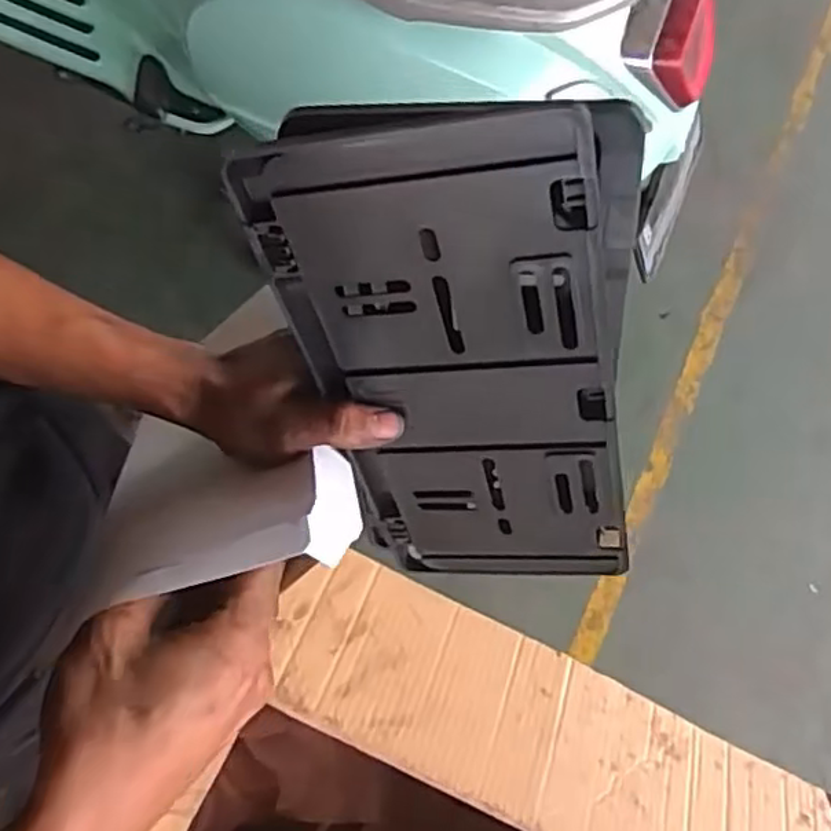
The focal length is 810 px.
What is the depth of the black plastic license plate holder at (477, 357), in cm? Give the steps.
Edges: (439, 107), (439, 572)
Real size: about 22.2 cm
Apparent size = 572 - 107 = 465 px
Depth = focal length * real size / apparent size = 810 * 22.2 / 465 = 38.7 cm
